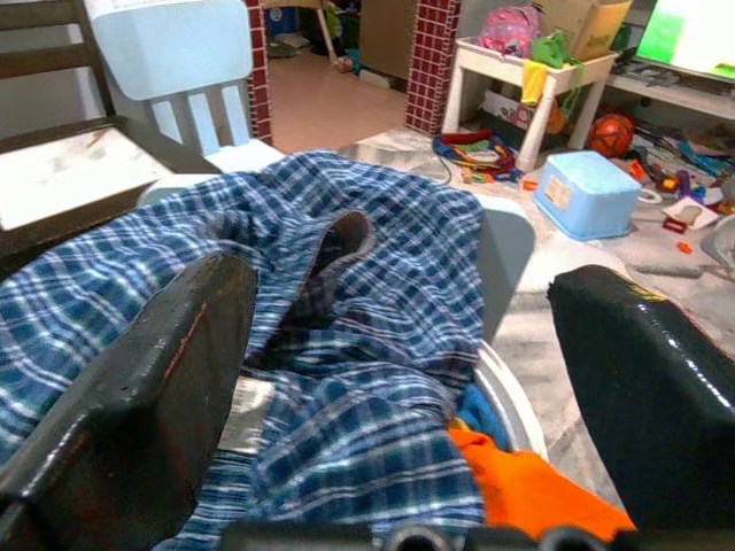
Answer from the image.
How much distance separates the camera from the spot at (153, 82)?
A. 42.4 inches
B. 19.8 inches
A
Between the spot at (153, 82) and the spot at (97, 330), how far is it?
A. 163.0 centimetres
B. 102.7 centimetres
B
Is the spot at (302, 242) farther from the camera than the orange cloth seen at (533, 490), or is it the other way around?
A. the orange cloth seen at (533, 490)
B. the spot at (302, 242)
B
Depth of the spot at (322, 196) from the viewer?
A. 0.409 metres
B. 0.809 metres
A
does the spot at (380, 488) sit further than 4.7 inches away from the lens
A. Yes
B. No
A
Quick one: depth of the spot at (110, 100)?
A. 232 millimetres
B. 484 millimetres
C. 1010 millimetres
C
